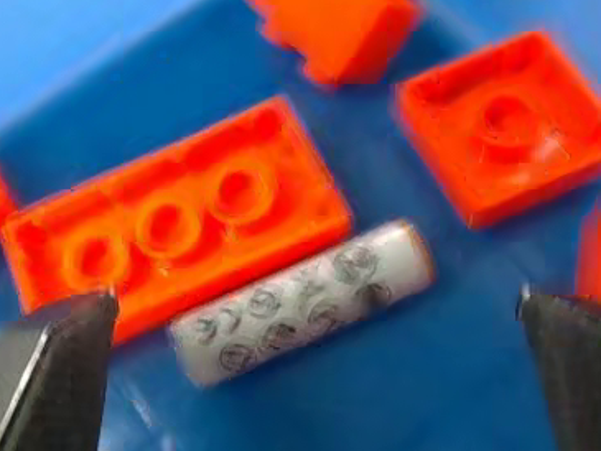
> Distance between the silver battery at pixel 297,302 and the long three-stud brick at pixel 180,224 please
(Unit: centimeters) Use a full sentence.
The estimated distance from the long three-stud brick at pixel 180,224 to the silver battery at pixel 297,302 is 2.9cm.
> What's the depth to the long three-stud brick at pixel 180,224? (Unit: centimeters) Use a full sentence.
The camera sees the long three-stud brick at pixel 180,224 at a depth of 13.1cm.
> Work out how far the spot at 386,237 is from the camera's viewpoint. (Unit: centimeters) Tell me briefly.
From the lens, the spot at 386,237 is about 12.8cm away.
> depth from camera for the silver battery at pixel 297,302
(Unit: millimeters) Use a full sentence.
Along the camera's viewing axis, the silver battery at pixel 297,302 is 123mm out.
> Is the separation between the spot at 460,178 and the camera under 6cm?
No
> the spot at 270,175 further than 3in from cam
Yes
